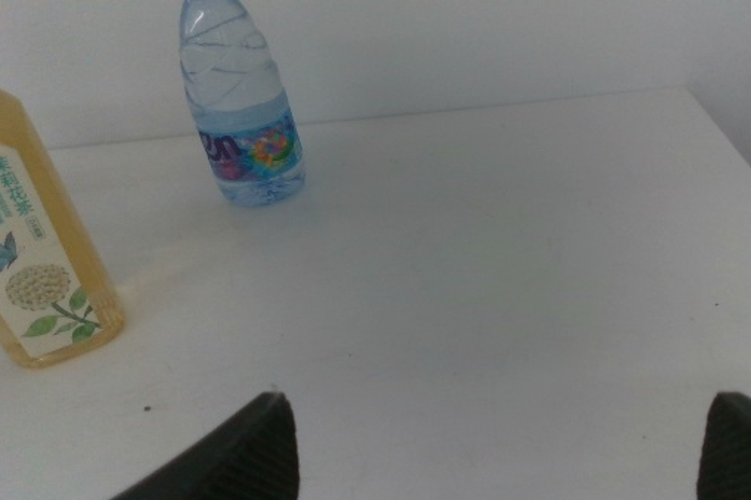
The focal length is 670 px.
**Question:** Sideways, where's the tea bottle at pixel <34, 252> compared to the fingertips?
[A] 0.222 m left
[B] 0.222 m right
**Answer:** [A]

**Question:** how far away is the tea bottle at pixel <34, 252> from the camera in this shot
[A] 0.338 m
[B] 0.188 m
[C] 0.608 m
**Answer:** [A]

